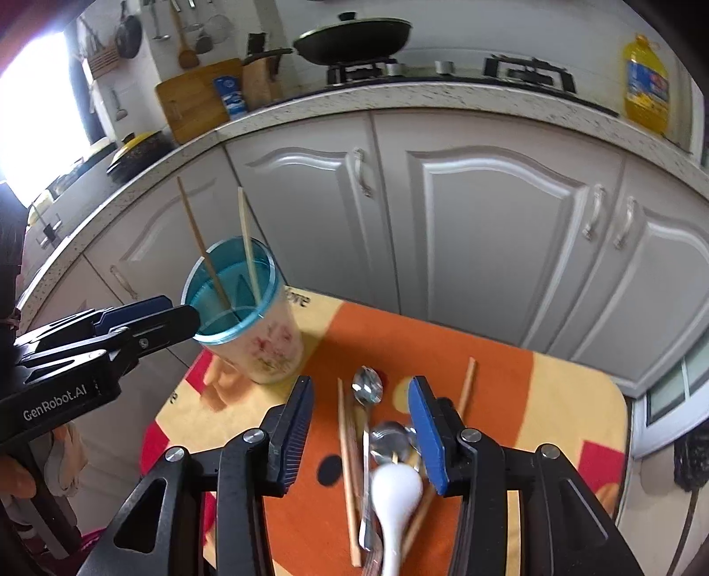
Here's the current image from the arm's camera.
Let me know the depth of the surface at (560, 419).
The distance from the camera to the surface at (560, 419) is 8.6in.

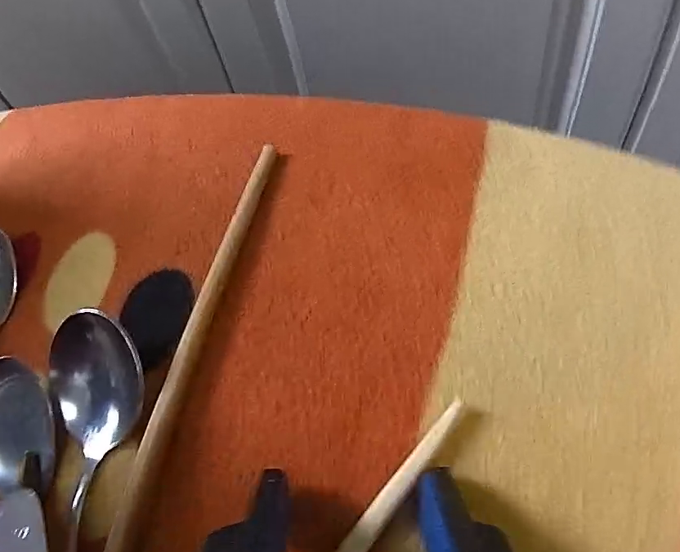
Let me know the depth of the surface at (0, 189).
The distance from the camera to the surface at (0, 189) is 8.2in.

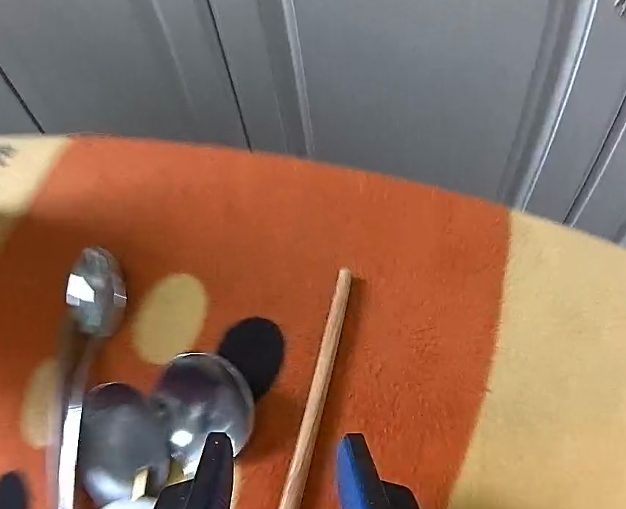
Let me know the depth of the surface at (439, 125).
The distance from the camera to the surface at (439, 125) is 19.5in.

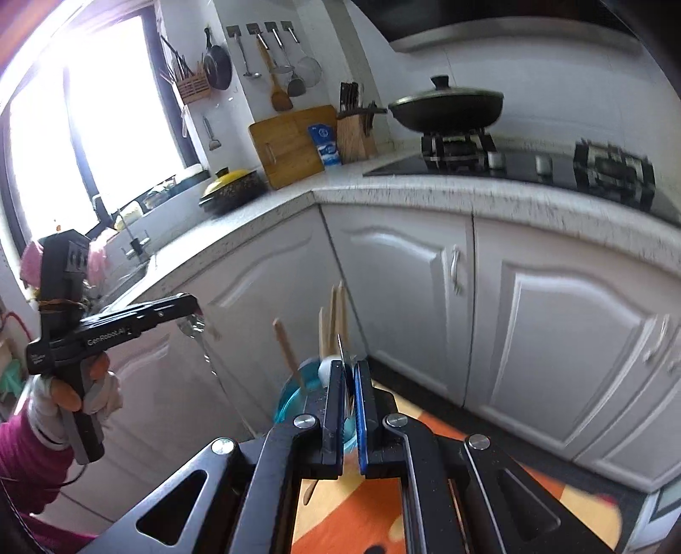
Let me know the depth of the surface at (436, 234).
The distance from the camera to the surface at (436, 234) is 19.0in.

